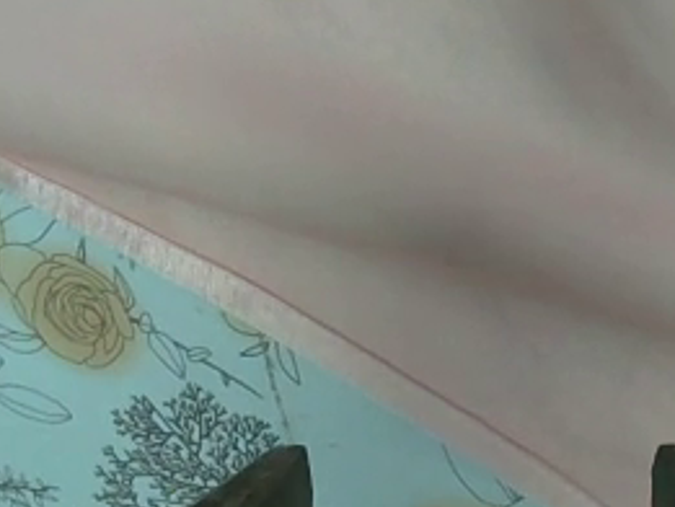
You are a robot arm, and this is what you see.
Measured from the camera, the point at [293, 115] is 20 cm away.
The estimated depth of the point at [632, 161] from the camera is 18 cm.
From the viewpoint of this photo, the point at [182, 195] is 22 cm away.
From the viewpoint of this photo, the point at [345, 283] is 21 cm away.
